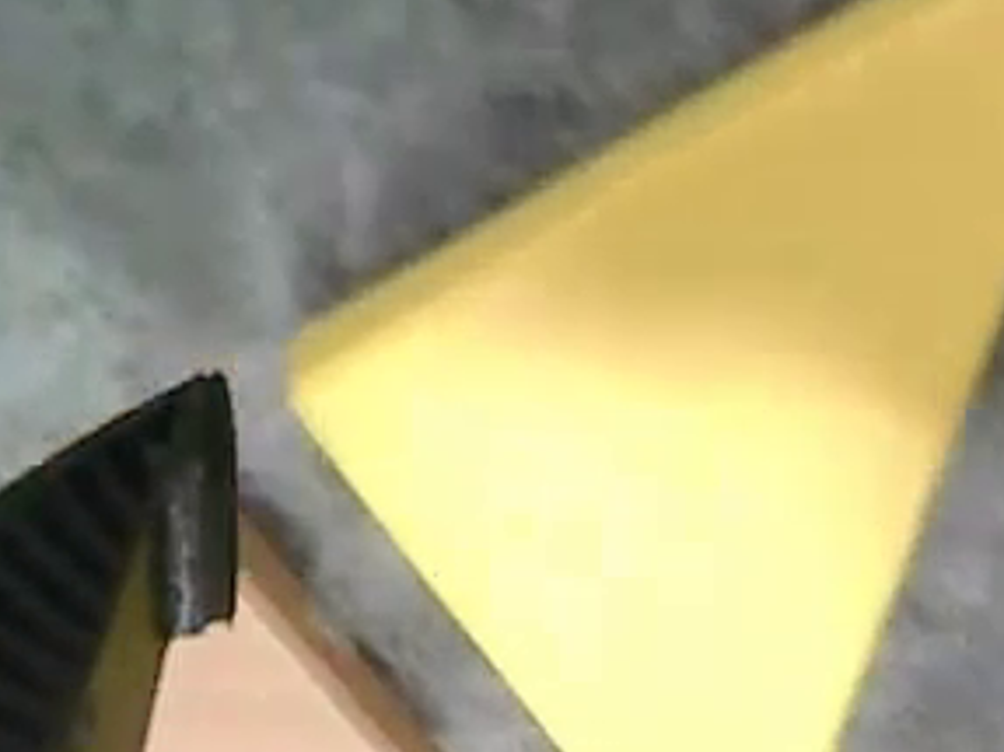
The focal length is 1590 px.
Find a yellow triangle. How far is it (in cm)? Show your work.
Location: (652, 414)
Edges: (465, 234), (958, 424)
Apparent size = √((958 - 465)² + (424 - 234)²) = 528 px
Real size ≈ 3.8 cm
Depth = focal length × real size / apparent size = 1590 × 3.8 / 528 = 11.4 cm
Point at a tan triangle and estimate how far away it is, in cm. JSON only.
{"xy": [271, 708], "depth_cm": 13.8}
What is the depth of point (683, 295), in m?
0.114
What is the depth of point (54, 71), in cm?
12.5
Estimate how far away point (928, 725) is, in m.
0.133
